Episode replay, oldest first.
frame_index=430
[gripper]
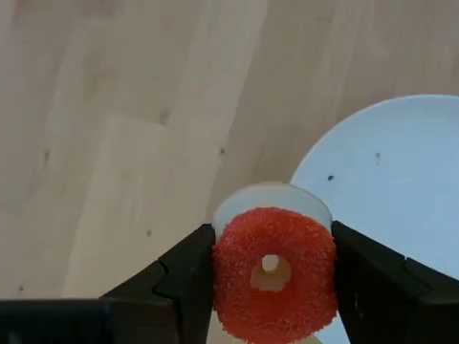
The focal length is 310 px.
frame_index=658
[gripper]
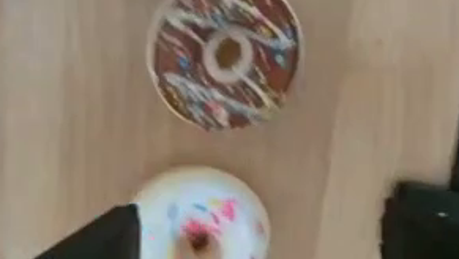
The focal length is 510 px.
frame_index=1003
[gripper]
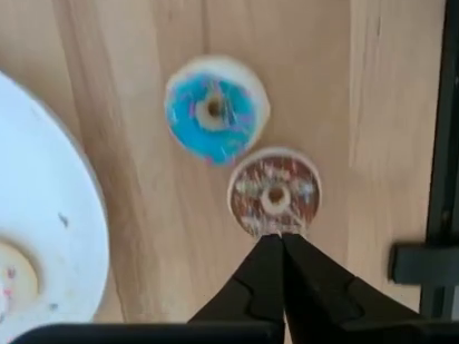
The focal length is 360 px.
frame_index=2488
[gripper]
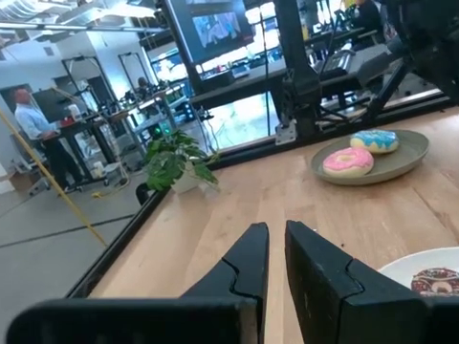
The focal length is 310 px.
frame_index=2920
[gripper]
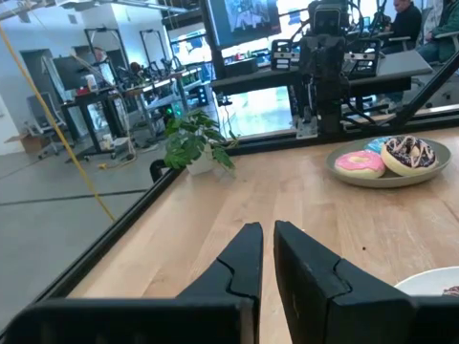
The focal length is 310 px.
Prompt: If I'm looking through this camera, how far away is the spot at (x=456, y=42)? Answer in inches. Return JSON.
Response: {"result_in": 88.8}

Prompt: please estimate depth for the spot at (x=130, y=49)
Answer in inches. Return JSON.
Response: {"result_in": 167.3}

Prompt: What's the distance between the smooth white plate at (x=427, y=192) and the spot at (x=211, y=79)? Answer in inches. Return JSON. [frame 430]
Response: {"result_in": 6.8}

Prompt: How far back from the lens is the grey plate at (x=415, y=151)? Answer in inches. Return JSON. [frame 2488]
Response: {"result_in": 18.4}

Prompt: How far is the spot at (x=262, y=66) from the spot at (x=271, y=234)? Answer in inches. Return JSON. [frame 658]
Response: {"result_in": 2.5}

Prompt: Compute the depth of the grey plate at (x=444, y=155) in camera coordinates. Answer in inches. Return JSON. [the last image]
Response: {"result_in": 18.4}

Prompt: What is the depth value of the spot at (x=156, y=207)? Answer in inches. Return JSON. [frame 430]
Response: {"result_in": 9.0}

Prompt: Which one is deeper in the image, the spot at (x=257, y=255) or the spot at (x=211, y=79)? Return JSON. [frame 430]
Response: {"result": "spot at (x=211, y=79)"}

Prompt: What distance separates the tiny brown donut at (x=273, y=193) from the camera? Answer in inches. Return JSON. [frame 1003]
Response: {"result_in": 7.3}

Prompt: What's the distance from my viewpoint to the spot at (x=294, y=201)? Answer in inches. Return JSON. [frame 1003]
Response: {"result_in": 7.0}

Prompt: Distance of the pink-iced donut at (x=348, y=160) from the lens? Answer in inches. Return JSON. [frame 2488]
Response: {"result_in": 18.9}

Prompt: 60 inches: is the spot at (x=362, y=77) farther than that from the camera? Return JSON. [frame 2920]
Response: {"result": false}

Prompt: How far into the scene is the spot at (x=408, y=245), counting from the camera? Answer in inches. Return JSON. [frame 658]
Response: {"result_in": 3.7}

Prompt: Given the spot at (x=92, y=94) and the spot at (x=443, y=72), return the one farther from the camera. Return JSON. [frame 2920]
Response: {"result": "spot at (x=92, y=94)"}

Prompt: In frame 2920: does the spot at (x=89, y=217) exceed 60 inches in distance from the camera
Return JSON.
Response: {"result": true}

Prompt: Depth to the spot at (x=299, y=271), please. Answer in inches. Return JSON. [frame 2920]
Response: {"result_in": 2.9}

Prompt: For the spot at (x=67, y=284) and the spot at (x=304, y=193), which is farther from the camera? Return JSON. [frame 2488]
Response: {"result": "spot at (x=67, y=284)"}

